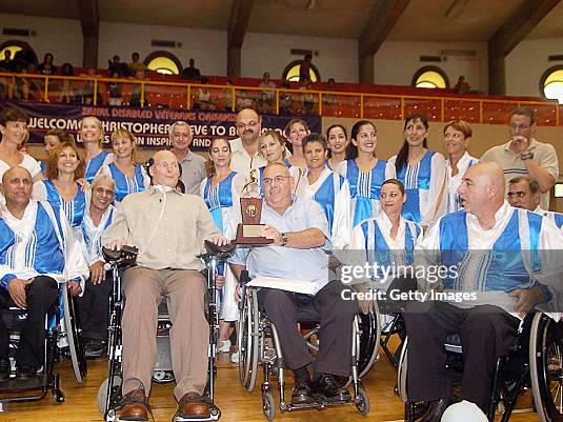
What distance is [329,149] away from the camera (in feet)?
13.9

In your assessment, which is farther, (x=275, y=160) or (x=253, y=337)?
(x=275, y=160)

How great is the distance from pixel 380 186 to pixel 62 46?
10.8 metres

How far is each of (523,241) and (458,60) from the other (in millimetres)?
12696

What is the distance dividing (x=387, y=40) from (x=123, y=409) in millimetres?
12967

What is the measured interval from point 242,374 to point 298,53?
453 inches

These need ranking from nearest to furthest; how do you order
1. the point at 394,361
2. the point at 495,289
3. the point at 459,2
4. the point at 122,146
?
the point at 495,289, the point at 394,361, the point at 122,146, the point at 459,2

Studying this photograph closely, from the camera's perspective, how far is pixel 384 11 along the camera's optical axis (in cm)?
1209

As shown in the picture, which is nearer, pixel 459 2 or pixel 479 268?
pixel 479 268

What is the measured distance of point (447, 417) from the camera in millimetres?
989

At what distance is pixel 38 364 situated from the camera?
2826 mm

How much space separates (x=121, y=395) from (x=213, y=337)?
17.9 inches

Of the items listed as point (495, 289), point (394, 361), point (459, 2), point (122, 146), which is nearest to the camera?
point (495, 289)

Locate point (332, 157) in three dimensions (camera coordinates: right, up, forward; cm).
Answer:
(37, 39, 434)

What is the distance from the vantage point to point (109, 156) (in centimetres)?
432

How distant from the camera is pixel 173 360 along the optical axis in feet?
8.52

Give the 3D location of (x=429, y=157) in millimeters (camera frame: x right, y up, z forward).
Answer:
(984, 356, 3953)

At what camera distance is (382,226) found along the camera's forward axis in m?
3.32

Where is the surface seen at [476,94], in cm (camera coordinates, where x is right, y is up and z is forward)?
(407, 244, 1248)

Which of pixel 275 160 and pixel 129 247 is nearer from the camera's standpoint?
pixel 129 247

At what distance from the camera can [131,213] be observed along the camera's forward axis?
9.84ft

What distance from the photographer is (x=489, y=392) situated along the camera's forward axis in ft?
7.30

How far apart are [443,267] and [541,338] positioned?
0.53 meters
